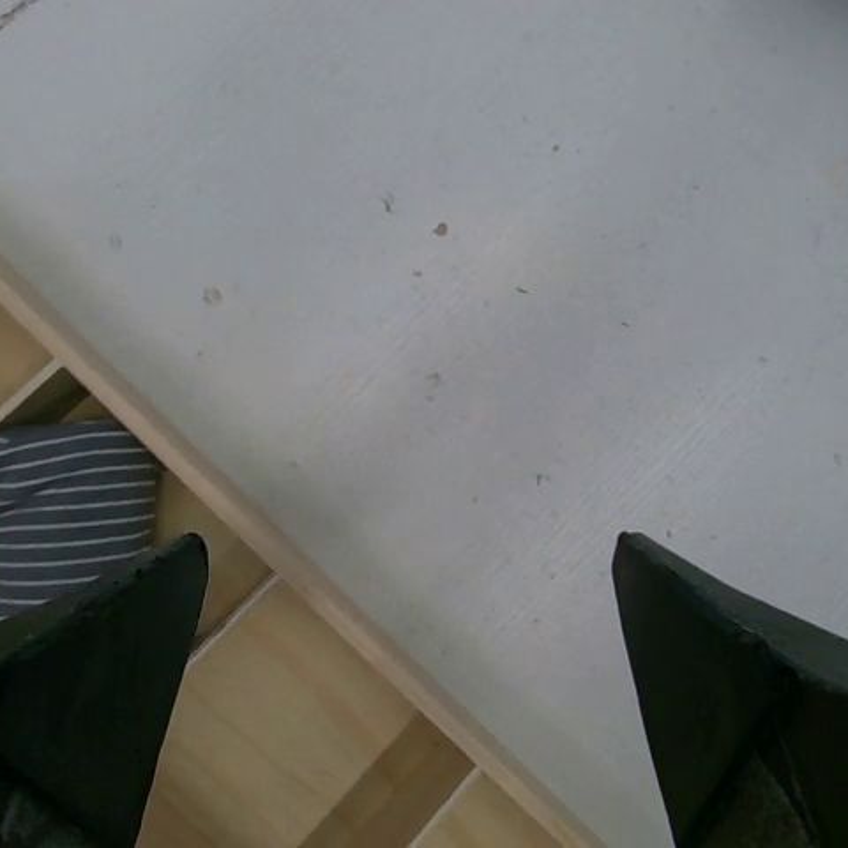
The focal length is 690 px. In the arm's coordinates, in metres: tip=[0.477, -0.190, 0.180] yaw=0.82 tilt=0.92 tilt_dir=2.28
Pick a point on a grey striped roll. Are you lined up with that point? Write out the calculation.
Grey striped roll: at (68, 490)
Going straight down, the gripper lands at: (374, 509)
Offset right in the image ≈ -0.111 m
Offset up in the image ≈ 0.010 m
Image right, in the arm's axes = (cos(yaw), sin(yaw)) = (cos(0.82), sin(0.82)) = (0.682, 0.731)
Image up, in the arm's axes = (-sin(yaw), cos(yaw)) = (-0.731, 0.682)
Move = offset right × image right + offset up × image up = -0.111 × (0.682, 0.731) + 0.010 × (-0.731, 0.682) = (-0.083, -0.074) m
New position = tip + move = (0.477, -0.190) + (-0.083, -0.074) = (0.394, -0.264) m
Length of the move = √((-0.083)² + (-0.074)²) = 0.111 m
Lined up (within 0.02 m)? 0.111 ≥ 0.02, so no
